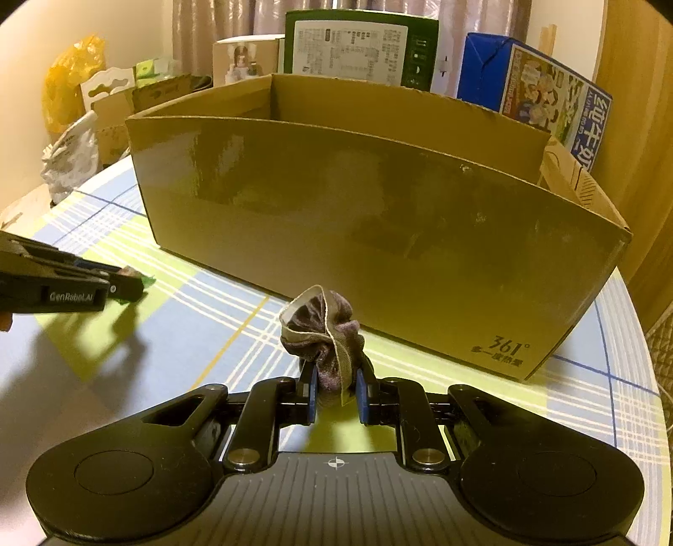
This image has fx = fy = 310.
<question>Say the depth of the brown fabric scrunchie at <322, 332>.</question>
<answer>about 5.2 inches</answer>
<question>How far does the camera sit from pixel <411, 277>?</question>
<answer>about 6.6 inches</answer>
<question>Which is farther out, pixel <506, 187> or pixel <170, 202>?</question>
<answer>pixel <170, 202></answer>
